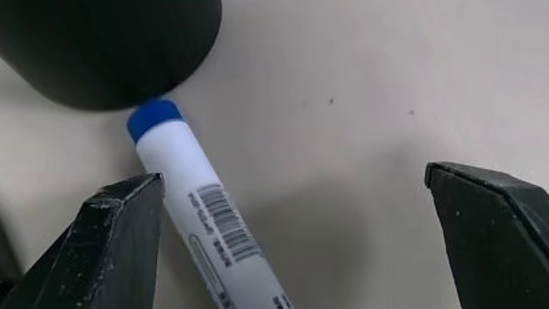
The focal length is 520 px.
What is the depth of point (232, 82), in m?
0.137
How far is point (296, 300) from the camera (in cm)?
11.2
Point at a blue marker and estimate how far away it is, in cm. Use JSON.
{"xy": [232, 264], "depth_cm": 10.5}
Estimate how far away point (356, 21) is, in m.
0.141
